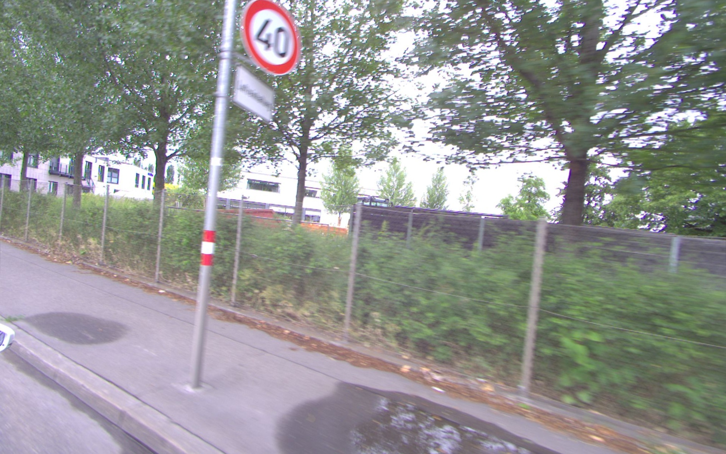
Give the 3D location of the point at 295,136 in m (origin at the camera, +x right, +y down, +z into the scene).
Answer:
(-1.47, -2.04, 7.85)

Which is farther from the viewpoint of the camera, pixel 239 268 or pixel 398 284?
pixel 239 268

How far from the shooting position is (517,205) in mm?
56963

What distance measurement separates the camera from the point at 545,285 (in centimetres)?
353

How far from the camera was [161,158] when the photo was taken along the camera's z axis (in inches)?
398

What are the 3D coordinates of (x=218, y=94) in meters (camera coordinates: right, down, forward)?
(-1.14, -1.07, 2.91)

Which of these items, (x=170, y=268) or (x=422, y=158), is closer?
(x=422, y=158)

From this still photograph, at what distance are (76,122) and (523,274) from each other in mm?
9332

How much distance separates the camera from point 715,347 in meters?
3.03

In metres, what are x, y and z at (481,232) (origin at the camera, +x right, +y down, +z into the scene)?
(3.35, -0.13, 10.73)

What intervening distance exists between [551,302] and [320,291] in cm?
348

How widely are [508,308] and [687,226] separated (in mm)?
33707

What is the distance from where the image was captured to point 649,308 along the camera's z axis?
9.64 ft

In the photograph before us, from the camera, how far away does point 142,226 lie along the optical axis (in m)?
7.06

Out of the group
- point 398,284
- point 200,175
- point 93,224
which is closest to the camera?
point 398,284

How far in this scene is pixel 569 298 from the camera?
3.28m

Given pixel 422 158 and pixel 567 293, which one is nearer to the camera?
pixel 567 293

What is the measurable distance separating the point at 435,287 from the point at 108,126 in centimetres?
713

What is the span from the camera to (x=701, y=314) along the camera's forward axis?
2922mm

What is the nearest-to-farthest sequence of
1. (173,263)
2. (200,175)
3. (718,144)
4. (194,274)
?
(718,144) → (194,274) → (173,263) → (200,175)

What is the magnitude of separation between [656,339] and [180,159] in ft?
39.4

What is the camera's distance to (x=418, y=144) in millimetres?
4588

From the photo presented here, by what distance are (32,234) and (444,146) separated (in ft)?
35.0
